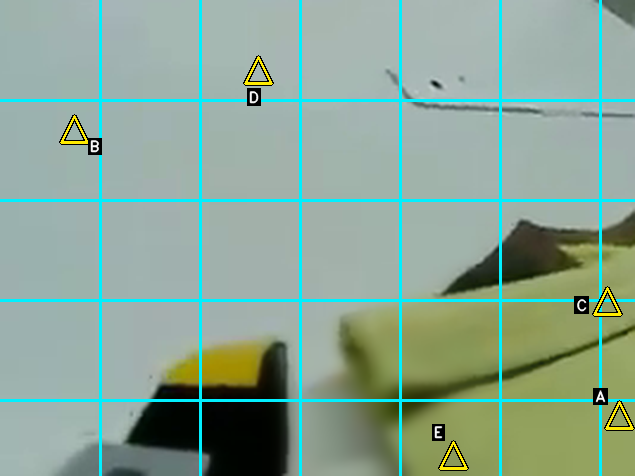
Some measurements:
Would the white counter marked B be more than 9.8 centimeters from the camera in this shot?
Yes
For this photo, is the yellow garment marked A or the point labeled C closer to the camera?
The yellow garment marked A
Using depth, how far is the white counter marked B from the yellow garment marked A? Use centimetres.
28 centimeters
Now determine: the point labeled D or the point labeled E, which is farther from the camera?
The point labeled D
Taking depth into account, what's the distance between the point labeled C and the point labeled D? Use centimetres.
25 centimeters
